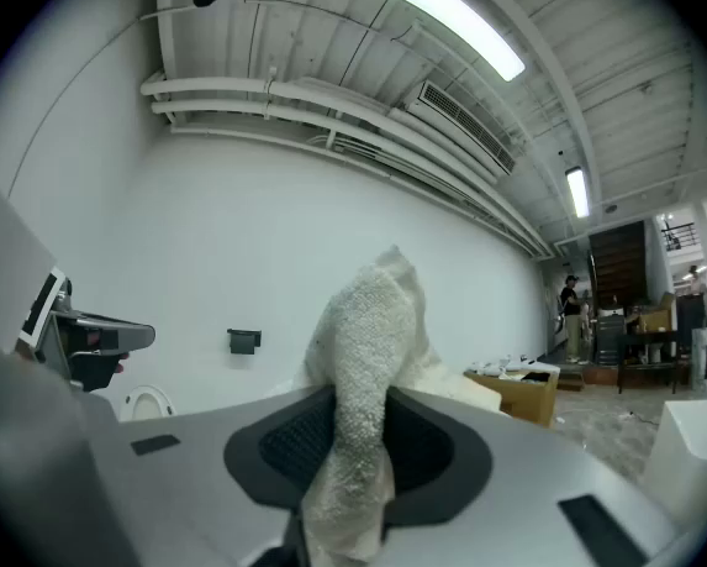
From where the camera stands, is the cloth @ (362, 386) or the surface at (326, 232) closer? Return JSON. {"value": "cloth @ (362, 386)"}
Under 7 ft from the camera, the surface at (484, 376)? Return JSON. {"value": true}
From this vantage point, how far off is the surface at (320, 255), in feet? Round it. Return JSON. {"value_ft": 4}
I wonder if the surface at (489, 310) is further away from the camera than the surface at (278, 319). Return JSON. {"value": true}
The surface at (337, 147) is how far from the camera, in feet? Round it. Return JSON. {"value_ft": 5}
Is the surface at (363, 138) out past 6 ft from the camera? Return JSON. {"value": false}
